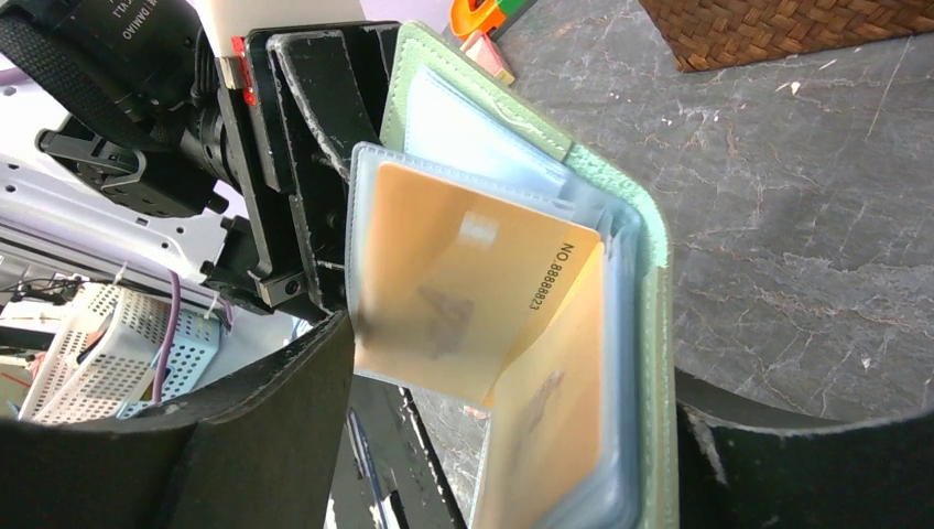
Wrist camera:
Q1. Is the separation between the wallet at pixel (507, 270) and the tool tip below 1 inch? True or false?
A1. false

Q2. Can you tell me the distance from the gripper's fingers to the tan card at pixel (475, 261)?
A2. approx. 1.5 inches

